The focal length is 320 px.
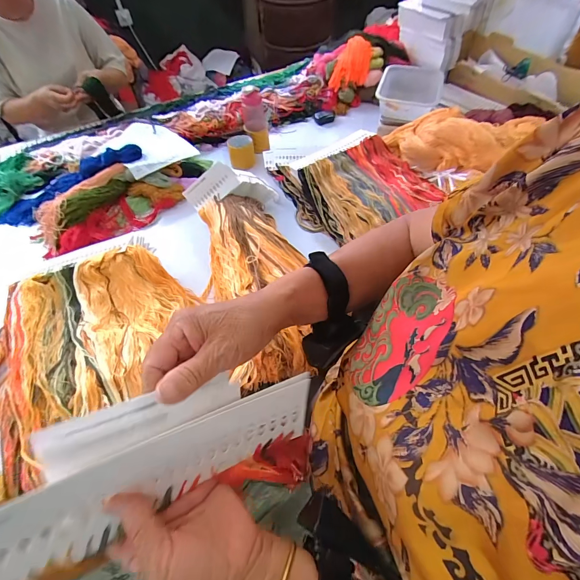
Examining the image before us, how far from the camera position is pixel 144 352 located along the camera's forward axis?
605mm

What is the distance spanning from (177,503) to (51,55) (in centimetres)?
171.4

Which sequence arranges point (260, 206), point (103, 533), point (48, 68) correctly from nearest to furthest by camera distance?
1. point (103, 533)
2. point (260, 206)
3. point (48, 68)

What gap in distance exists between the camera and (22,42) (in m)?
1.221

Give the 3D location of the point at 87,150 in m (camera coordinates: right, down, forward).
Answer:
(-0.704, -0.488, 1.128)

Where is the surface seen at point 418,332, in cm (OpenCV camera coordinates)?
(9.6, 3.1, 23.3)

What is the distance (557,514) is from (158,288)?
702 mm

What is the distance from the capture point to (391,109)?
113.6 centimetres

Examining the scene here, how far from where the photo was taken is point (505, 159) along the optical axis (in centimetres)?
23.5

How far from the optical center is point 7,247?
0.926 metres

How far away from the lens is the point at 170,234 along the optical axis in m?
0.957

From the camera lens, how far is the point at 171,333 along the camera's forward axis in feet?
0.794

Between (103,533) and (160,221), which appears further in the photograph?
(160,221)

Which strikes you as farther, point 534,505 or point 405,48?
point 405,48

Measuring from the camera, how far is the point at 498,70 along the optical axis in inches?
47.91

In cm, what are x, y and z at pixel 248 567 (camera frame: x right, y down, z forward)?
(-2.9, 19.4, 22.1)

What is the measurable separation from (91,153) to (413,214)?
1.202 m

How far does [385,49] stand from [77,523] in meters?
1.701

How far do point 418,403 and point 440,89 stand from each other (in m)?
1.442

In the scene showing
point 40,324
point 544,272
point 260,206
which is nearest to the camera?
point 544,272

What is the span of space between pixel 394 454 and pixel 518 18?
1.698m

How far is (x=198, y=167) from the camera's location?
106.3cm

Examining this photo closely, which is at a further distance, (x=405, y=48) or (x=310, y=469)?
(x=405, y=48)
